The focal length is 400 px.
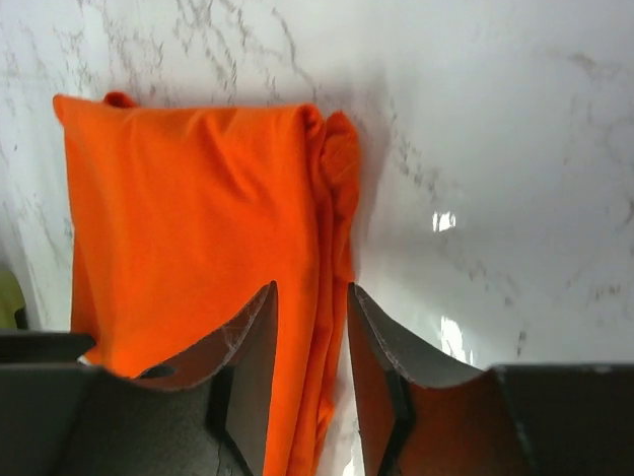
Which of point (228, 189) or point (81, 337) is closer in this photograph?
point (228, 189)

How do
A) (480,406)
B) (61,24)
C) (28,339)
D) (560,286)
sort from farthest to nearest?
(61,24)
(28,339)
(560,286)
(480,406)

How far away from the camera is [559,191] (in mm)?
117

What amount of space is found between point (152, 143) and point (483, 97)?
0.490ft

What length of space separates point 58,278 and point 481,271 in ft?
1.43

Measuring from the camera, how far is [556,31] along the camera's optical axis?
111mm

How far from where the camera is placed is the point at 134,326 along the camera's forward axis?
0.753 feet

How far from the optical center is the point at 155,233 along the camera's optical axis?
20.7cm

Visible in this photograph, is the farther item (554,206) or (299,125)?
(299,125)

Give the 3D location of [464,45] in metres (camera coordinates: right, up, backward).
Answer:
(0.047, 0.062, -0.127)

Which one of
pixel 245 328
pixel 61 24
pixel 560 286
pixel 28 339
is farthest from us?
pixel 61 24

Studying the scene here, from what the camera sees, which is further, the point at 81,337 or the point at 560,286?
the point at 81,337

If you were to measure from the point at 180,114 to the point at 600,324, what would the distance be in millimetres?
186

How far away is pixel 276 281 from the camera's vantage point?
17.2 centimetres

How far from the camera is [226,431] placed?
6.6 centimetres

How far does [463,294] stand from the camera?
142 mm

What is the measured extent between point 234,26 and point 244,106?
3.7 cm

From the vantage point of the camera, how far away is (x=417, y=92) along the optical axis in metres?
0.14

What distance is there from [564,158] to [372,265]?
0.255 ft

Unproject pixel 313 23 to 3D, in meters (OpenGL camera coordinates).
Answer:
(-0.001, 0.087, -0.161)

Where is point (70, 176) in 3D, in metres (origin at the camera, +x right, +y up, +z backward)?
(-0.165, 0.041, -0.263)

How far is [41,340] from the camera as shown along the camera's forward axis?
0.27 metres

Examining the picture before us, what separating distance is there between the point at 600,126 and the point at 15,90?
493mm
